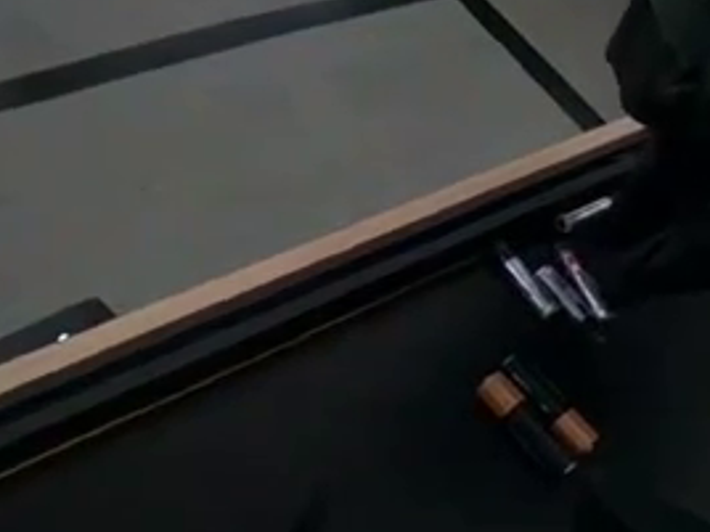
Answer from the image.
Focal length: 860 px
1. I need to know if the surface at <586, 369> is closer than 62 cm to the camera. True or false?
True.
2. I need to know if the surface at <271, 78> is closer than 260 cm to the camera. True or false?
True.
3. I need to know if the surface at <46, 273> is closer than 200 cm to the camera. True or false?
True.
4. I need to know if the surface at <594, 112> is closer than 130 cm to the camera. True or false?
False.
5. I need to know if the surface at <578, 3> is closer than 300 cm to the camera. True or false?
True.
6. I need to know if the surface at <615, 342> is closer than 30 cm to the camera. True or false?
False.
